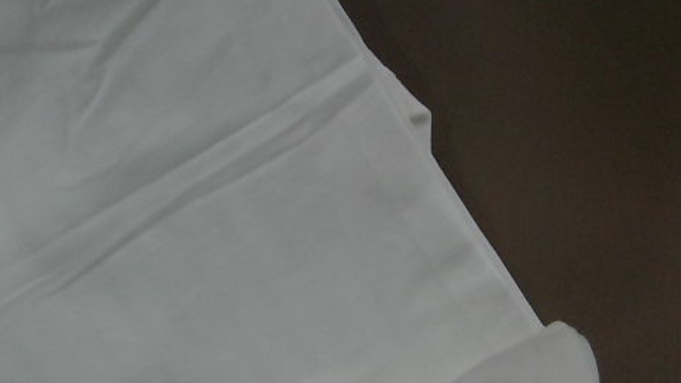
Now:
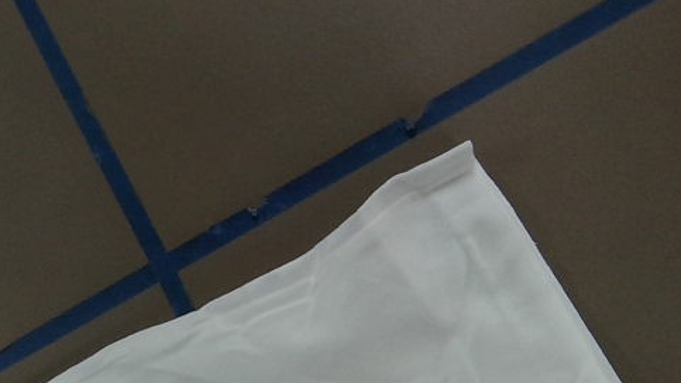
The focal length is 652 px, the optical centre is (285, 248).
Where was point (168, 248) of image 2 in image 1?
out of view
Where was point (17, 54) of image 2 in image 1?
out of view
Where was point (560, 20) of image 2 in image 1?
out of view
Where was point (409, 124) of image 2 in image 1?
out of view
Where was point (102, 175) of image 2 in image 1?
out of view
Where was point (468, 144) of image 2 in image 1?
out of view
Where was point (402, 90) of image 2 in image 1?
out of view
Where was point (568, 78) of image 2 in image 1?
out of view
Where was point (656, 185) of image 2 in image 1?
out of view
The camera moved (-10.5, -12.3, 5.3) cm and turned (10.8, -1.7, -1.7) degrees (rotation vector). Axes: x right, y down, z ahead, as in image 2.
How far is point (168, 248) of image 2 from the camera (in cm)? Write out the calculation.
In image 1: out of view, so can't triangulate
Depth by eye ≈ 29.5 cm
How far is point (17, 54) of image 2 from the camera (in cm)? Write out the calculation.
In image 1: out of view, so can't triangulate
Depth by eye ≈ 31.3 cm
